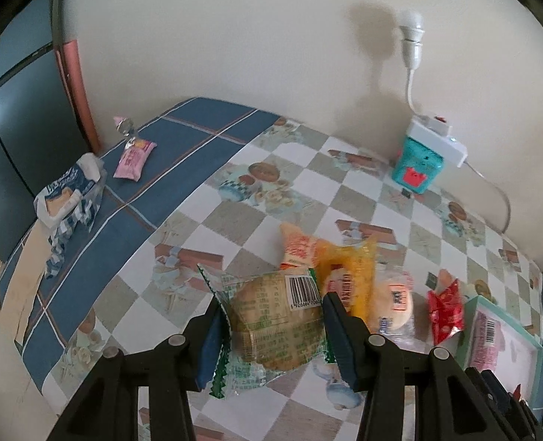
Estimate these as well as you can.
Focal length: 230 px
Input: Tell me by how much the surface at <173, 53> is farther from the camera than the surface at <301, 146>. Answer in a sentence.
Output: In this image, the surface at <173, 53> is behind the surface at <301, 146> by roughly 7.0 cm.
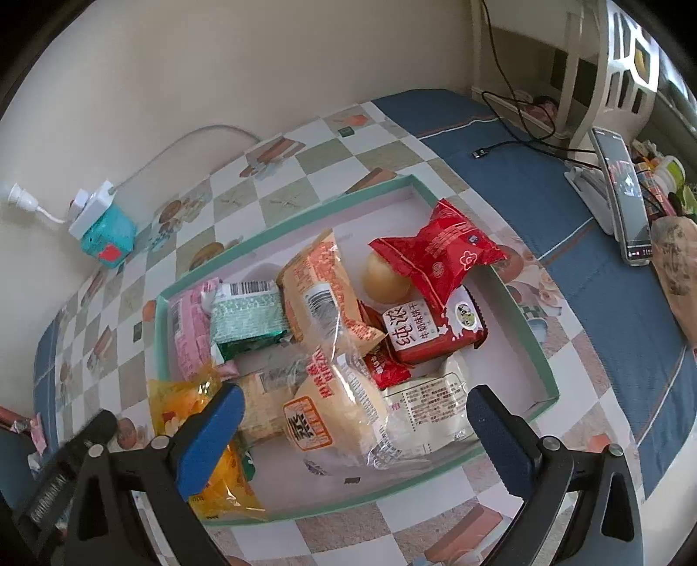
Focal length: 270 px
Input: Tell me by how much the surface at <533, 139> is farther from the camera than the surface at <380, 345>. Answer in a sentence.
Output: In this image, the surface at <533, 139> is behind the surface at <380, 345> by roughly 9.4 cm.
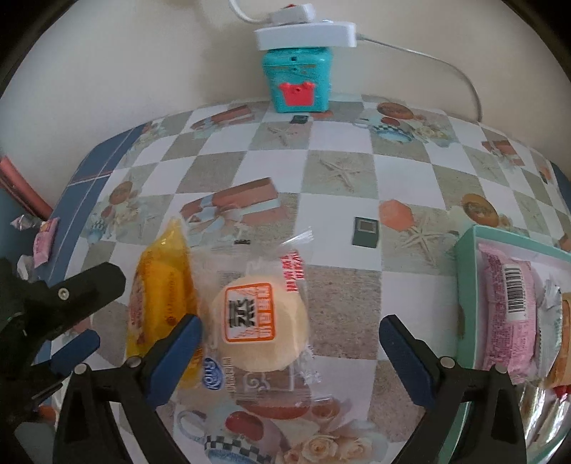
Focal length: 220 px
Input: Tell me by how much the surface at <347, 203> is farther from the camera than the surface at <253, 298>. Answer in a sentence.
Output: In this image, the surface at <347, 203> is behind the surface at <253, 298> by roughly 6.5 cm.
